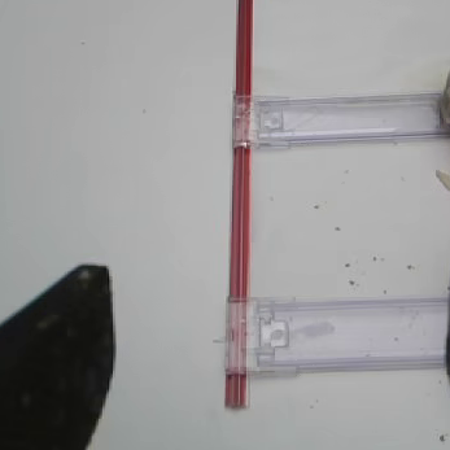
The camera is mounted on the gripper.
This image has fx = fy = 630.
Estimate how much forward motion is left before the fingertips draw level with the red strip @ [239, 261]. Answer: Approx. 8.2 inches
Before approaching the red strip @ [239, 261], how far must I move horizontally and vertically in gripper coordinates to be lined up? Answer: Left 0.8 inches; down 4.4 inches
